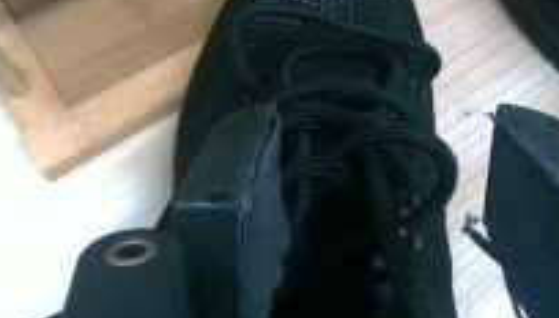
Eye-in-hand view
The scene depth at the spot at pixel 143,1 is 0.28 m.
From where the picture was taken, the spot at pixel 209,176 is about 0.08 m away.
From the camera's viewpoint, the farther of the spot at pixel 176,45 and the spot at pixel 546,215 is the spot at pixel 176,45.
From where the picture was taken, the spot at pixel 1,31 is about 0.27 m away.
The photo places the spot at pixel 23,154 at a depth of 0.25 m.
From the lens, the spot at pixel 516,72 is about 0.27 m away.
